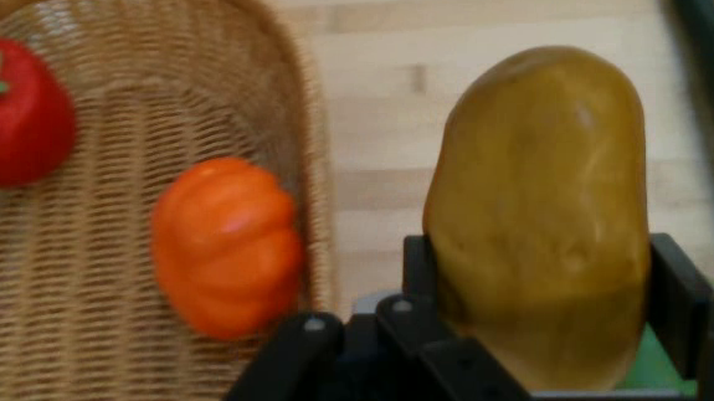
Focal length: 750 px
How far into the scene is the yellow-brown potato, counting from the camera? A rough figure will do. 16 centimeters
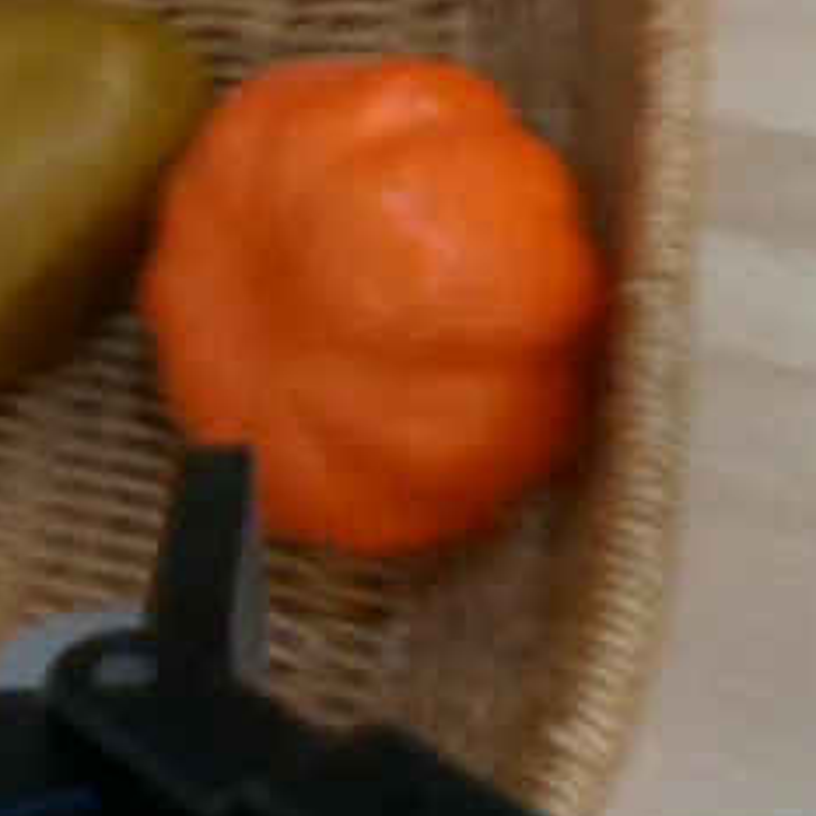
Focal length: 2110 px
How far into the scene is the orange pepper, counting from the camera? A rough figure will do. 32 centimeters
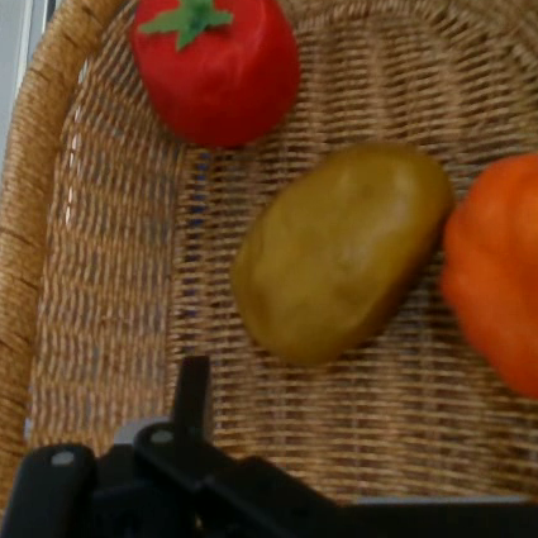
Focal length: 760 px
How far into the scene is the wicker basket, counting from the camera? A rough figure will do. 32 centimeters
